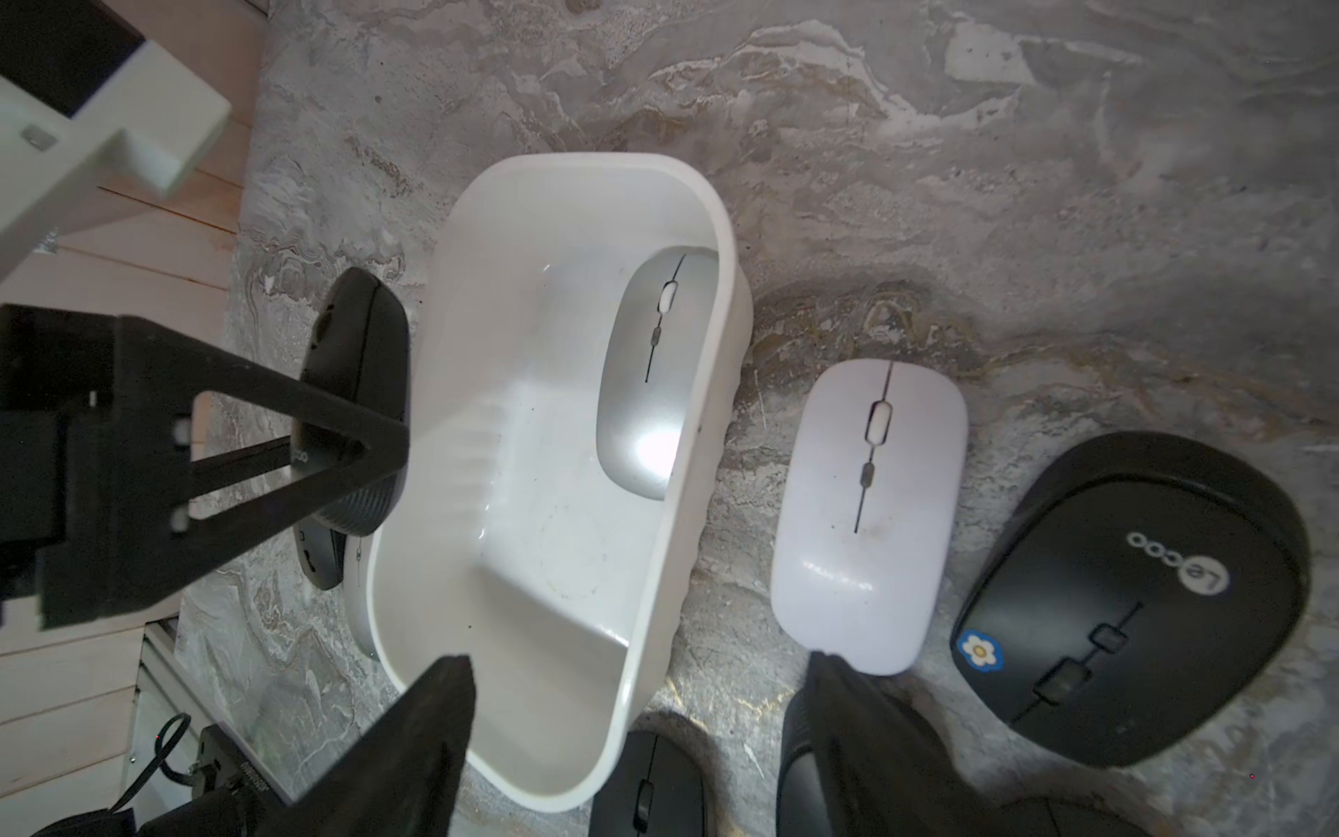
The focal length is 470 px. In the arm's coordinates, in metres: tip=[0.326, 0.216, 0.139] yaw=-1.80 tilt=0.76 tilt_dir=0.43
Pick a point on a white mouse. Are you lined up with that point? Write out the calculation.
White mouse: pixel (881, 443)
Where the gripper would land, going straight down: (780, 579)
Error right in the image: about 0.039 m
Error up in the image: about 0.050 m
Image right, in the arm's axes = (cos(yaw), sin(yaw)) = (cos(-1.80), sin(-1.80)) = (-0.227, -0.974)
Image up, in the arm's axes = (-sin(yaw), cos(yaw)) = (0.974, -0.227)
Move = error right * image right + error up * image up = 0.039 * (-0.227, -0.974) + 0.050 * (0.974, -0.227) = (0.040, -0.049) m
Target = tip + move = (0.326, 0.216) + (0.040, -0.049) = (0.366, 0.167) m
Distance to move = sqrt(0.040^2 + (-0.049)^2) = 0.063 m
Lined up (within 0.02 m)? 0.063 >= 0.02, so no
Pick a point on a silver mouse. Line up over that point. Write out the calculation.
Silver mouse: pixel (667, 303)
Where the gripper would land, going straight down: (780, 579)
Error right in the image: about -0.047 m
Error up in the image: about 0.111 m
Image right, in the arm's axes = (cos(yaw), sin(yaw)) = (cos(-1.80), sin(-1.80)) = (-0.227, -0.974)
Image up, in the arm's axes = (-sin(yaw), cos(yaw)) = (0.974, -0.227)
Move = error right * image right + error up * image up = -0.047 * (-0.227, -0.974) + 0.111 * (0.974, -0.227) = (0.119, 0.021) m
Target = tip + move = (0.326, 0.216) + (0.119, 0.021) = (0.445, 0.237) m
Distance to move = sqrt(0.119^2 + 0.021^2) = 0.121 m
Lined up before the move (within 0.02 m)? 0.121 >= 0.02, so no
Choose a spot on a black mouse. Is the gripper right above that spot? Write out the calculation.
Black mouse: pixel (1137, 600)
Where the gripper would land, going straight down: (780, 579)
Error right in the image: about 0.101 m
Error up in the image: about 0.007 m, ignoring height (the point only appears below the landing spot because of the viewpoint)
Image right, in the arm's axes = (cos(yaw), sin(yaw)) = (cos(-1.80), sin(-1.80)) = (-0.227, -0.974)
Image up, in the arm's axes = (-sin(yaw), cos(yaw)) = (0.974, -0.227)
Move = error right * image right + error up * image up = 0.101 * (-0.227, -0.974) + 0.007 * (0.974, -0.227) = (-0.016, -0.100) m
Target = tip + move = (0.326, 0.216) + (-0.016, -0.100) = (0.310, 0.116) m
Distance to move = sqrt((-0.016)^2 + (-0.100)^2) = 0.101 m
Lined up (within 0.02 m)? 0.101 >= 0.02, so no
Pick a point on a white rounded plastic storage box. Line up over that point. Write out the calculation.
White rounded plastic storage box: pixel (532, 568)
Where the gripper would land, going straight down: (780, 579)
Error right in the image: about -0.148 m
Error up in the image: about -0.014 m, ignoring height (the point only appears above the landing spot because of the viewpoint)
Image right, in the arm's axes = (cos(yaw), sin(yaw)) = (cos(-1.80), sin(-1.80)) = (-0.227, -0.974)
Image up, in the arm's axes = (-sin(yaw), cos(yaw)) = (0.974, -0.227)
Move = error right * image right + error up * image up = -0.148 * (-0.227, -0.974) + (-0.014) * (0.974, -0.227) = (0.020, 0.147) m
Target = tip + move = (0.326, 0.216) + (0.020, 0.147) = (0.346, 0.363) m
Distance to move = sqrt(0.020^2 + 0.147^2) = 0.148 m
Lined up before the move (within 0.02 m)? 0.148 >= 0.02, so no
